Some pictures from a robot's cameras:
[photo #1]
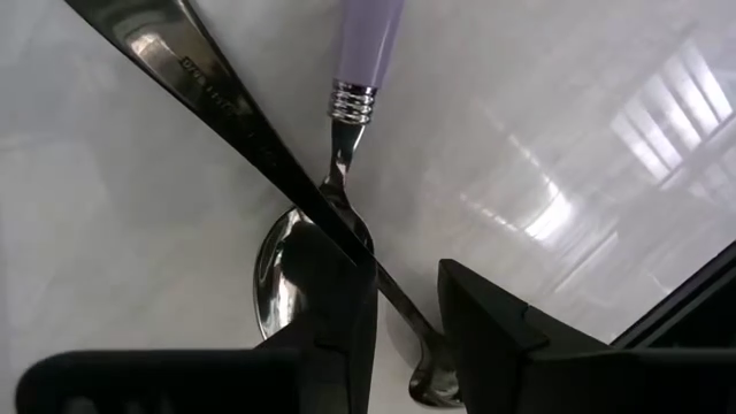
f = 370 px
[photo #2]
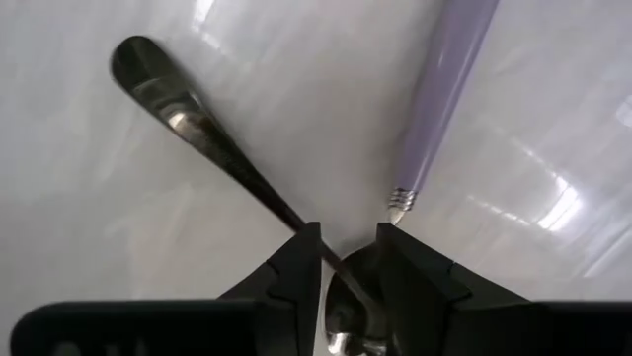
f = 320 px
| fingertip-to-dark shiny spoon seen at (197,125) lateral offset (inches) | left: 2.3 |
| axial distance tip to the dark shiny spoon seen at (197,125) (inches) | 1.2 |
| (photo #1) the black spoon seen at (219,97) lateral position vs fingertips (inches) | left: 2.0 |
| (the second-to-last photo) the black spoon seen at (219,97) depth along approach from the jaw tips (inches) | 0.3 |
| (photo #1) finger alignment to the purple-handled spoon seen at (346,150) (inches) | left: 0.7 / up: 1.3 |
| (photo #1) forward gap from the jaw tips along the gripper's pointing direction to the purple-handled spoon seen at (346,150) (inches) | 0.7 |
